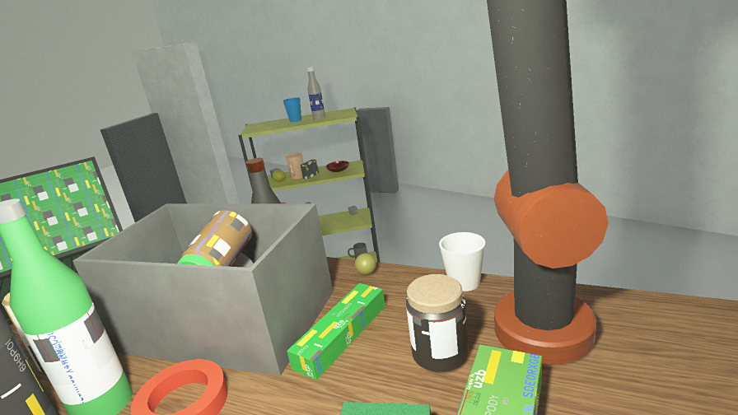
1. So is the ball near x=365, y=264 further from the camera than 420 millimeters, would you say?
[A] No
[B] Yes
B
2. If you measured from the camera, how much farther would the spot at pixel x=730, y=190 be than the jar near x=218, y=241?
[A] 2950 millimeters
[B] 786 millimeters
[C] 1523 millimeters
C
3. Of the bottle near x=61, y=322 and the spot at pixel x=236, y=247, which is a longer way from the camera?
[A] the spot at pixel x=236, y=247
[B] the bottle near x=61, y=322
A
4. What's the range from the camera to the spot at pixel x=241, y=413?
[A] 60 millimeters
[B] 271 millimeters
[C] 577 millimeters
[D] 128 millimeters
C
5. the depth at the spot at pixel x=28, y=367?
[A] 338 millimeters
[B] 554 millimeters
B
6. How far is the spot at pixel x=349, y=342 from me, looking through this camera?
[A] 666 millimeters
[B] 1040 millimeters
A
7. From where this photo was taken, how far away is the spot at pixel x=222, y=299?
[A] 425 millimeters
[B] 599 millimeters
B
